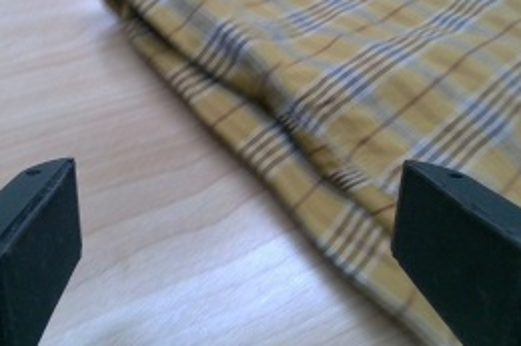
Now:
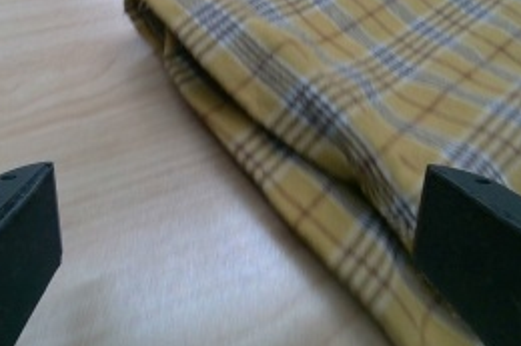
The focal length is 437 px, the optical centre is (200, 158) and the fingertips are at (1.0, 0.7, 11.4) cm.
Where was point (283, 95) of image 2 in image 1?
[204, 35]
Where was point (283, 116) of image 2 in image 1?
[205, 50]
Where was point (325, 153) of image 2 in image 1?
[236, 74]
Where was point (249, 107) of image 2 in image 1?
[180, 45]
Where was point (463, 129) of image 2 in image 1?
[346, 58]
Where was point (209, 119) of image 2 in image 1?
[153, 59]
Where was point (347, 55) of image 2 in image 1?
[264, 16]
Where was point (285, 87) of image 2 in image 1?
[205, 29]
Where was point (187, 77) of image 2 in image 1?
[139, 32]
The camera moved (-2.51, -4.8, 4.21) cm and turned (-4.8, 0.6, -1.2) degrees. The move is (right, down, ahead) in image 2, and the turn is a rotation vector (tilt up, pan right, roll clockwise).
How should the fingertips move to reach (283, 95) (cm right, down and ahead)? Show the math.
In image 1: (204, 35)
Lens distortion: small
With the camera's turn undone = (204, 35) rotated by (4.8, -0.6, 1.2) degrees = (203, -5)
Parallax in y = -5 - 95 = -100 px
Pixels from centre = -5 - 158 = -163 px
Depth = (focal length × move down - pixels from centre × move ahead) / parallax = (437 × (-4.8) - (-163) × 4.21) / (-100) = (-2097.6 - (-686.23)) / (-100) = -1411.37 / (-100) = 14.1 cm
Right of the camera = (x - centre x) × depth / focal length = (283 - 200) × 14.1 / 437 = 2.7 cm
Down from the camera = (y - centre y) × depth / focal length = (95 - 158) × 14.1 / 437 = -2.0 cm
From the fingertips = (right, down, depth) - fingertips = (2.7, -2.0, 14.1) - (1.0, 0.7, 11.4) = (1.7, -2.7, 2.7) cm
Between the fingers? no
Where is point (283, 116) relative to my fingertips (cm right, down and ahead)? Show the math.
In image 1: (205, 50)
Lens distortion: small
With the camera's turn undone = (205, 50) rotated by (4.8, -0.6, 1.2) degrees = (203, 10)
Parallax in y = 10 - 116 = -106 px
Pixels from centre = 10 - 158 = -148 px
Depth = (focal length × move down - pixels from centre × move ahead) / parallax = (437 × (-4.8) - (-148) × 4.21) / (-106) = (-2097.6 - (-623.08)) / (-106) = -1474.52 / (-106) = 13.9 cm
Right of the camera = (x - centre x) × depth / focal length = (283 - 200) × 13.9 / 437 = 2.6 cm
Down from the camera = (y - centre y) × depth / focal length = (116 - 158) × 13.9 / 437 = -1.3 cm
From the fingertips = (right, down, depth) - fingertips = (2.6, -1.3, 13.9) - (1.0, 0.7, 11.4) = (1.6, -2.0, 2.5) cm
Between the fingers? no
